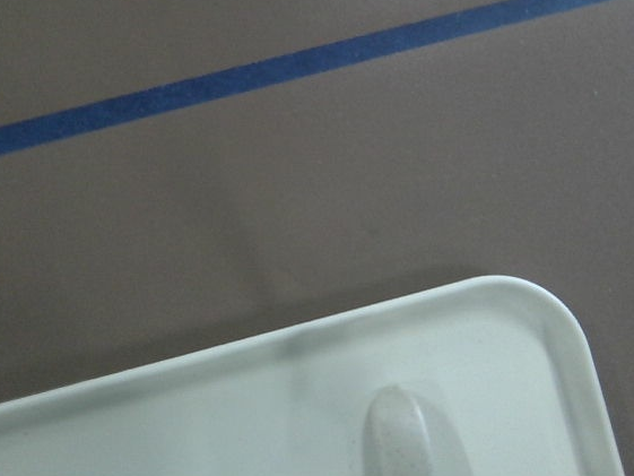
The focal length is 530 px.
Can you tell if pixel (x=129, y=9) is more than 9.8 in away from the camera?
No
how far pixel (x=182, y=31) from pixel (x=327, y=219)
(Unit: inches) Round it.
Approx. 3 in
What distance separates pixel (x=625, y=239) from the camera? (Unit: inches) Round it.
Approx. 8 in
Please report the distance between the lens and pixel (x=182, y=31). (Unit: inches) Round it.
Approx. 8 in
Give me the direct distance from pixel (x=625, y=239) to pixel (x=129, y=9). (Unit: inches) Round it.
Approx. 8 in
